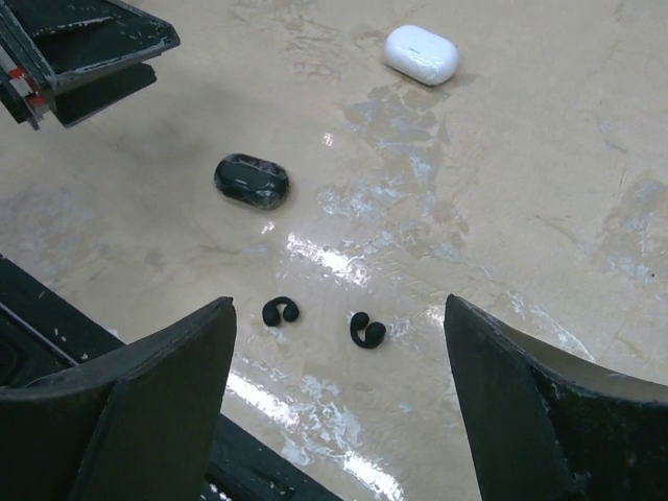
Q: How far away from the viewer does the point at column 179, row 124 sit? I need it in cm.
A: I'd estimate 39.6 cm.
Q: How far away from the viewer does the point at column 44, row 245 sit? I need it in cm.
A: I'd estimate 38.3 cm.
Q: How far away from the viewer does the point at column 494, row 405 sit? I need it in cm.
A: I'd estimate 9.9 cm.
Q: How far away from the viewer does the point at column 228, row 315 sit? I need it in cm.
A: I'd estimate 13.7 cm.
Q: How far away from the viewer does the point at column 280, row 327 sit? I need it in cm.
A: I'd estimate 31.0 cm.
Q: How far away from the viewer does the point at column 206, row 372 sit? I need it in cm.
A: I'd estimate 11.5 cm.
